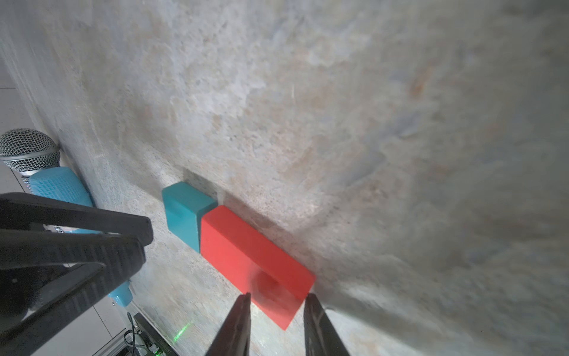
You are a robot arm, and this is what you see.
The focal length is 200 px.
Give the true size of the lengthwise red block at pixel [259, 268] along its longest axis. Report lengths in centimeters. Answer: Around 6.0 cm long.
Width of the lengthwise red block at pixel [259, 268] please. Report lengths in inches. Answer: 1.1 in, roughly.
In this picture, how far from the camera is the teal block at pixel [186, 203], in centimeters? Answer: The teal block at pixel [186, 203] sits about 10.8 cm away.
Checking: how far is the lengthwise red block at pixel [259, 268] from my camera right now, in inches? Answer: 3.6 in or so.
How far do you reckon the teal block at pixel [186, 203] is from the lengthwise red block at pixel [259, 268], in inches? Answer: roughly 2.0 in
